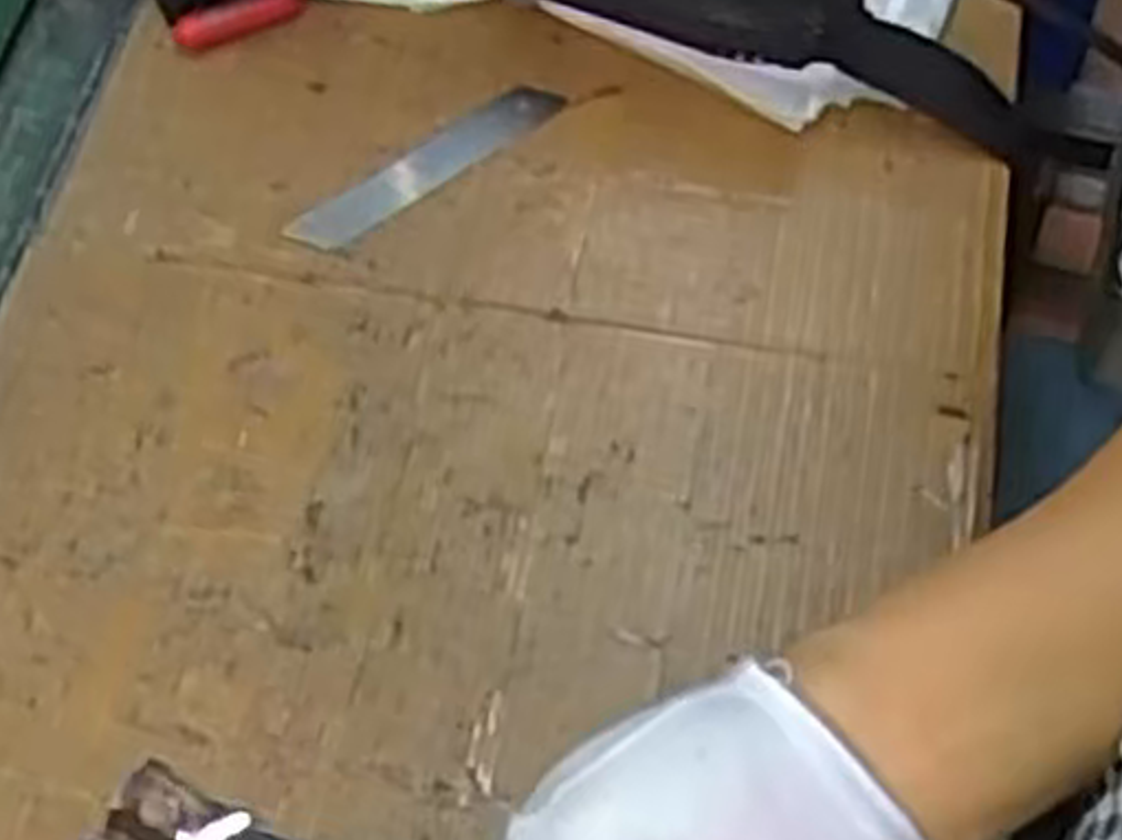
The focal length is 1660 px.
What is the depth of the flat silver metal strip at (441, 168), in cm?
56.7
